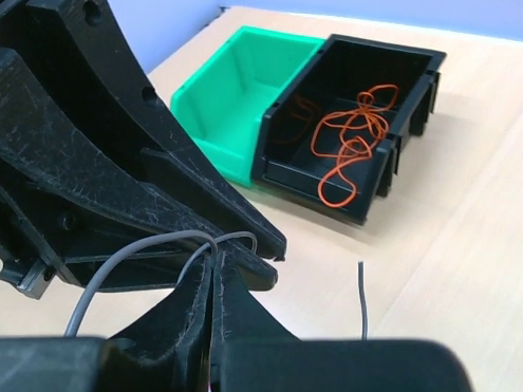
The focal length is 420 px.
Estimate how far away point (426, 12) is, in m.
0.53
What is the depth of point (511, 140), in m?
0.40
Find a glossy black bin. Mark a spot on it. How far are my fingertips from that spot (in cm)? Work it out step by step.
Where the fingertips would meet: pixel (215, 265), depth ≈ 14.9 cm
Glossy black bin: pixel (349, 66), depth ≈ 44.7 cm
Ahead = object depth - fingertip depth = 44.7 - 14.9 = 29.8 cm
Right of the fingertips ≈ 13.3 cm
Down from the fingertips ≈ -17.5 cm
Distance = √(ahead² + right² + down²) = √(29.8² + 13.3² + (-17.5)²) = 37.0 cm
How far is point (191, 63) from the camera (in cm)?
65.6
